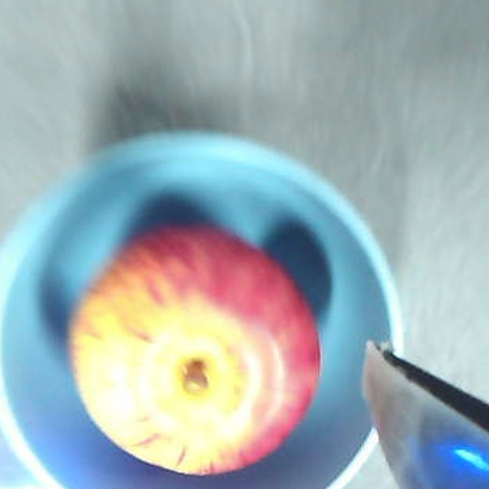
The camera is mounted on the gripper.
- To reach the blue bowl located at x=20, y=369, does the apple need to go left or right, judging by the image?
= left
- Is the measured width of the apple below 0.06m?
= no
